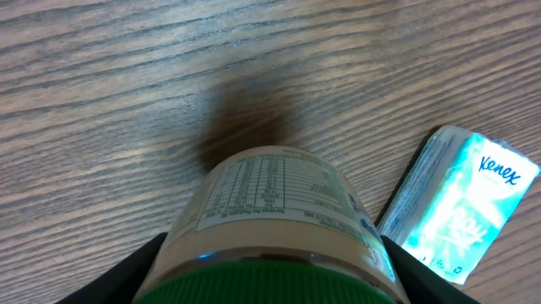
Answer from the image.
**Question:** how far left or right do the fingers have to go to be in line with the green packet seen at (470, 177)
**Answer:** Best guess: 9.5 centimetres to the right.

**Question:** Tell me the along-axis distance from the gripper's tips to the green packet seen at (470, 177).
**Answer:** 4.0 centimetres more.

